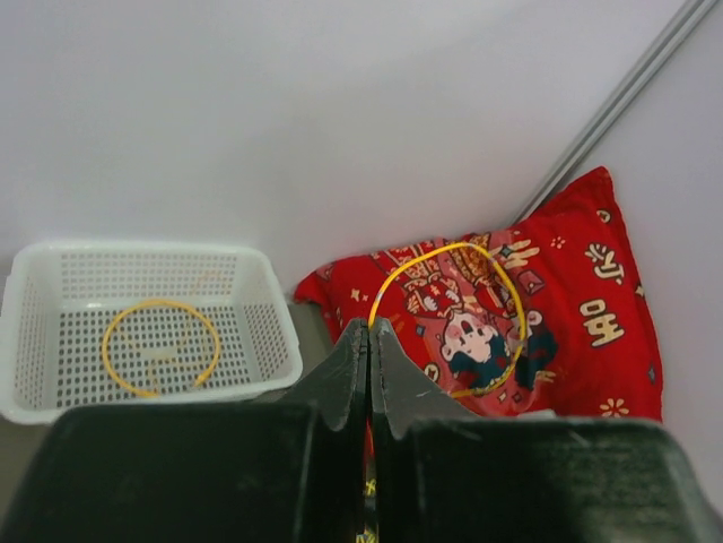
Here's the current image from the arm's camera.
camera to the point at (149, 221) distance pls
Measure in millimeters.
I'd estimate 640 millimeters.
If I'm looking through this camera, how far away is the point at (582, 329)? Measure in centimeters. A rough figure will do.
Close to 73 centimeters.
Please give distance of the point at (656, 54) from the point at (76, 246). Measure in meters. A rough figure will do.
Best guess: 0.96 meters.
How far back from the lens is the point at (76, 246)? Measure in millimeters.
I'd say 617 millimeters.
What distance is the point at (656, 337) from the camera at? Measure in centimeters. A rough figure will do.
75 centimeters.
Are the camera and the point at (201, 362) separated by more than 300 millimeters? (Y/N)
Y.
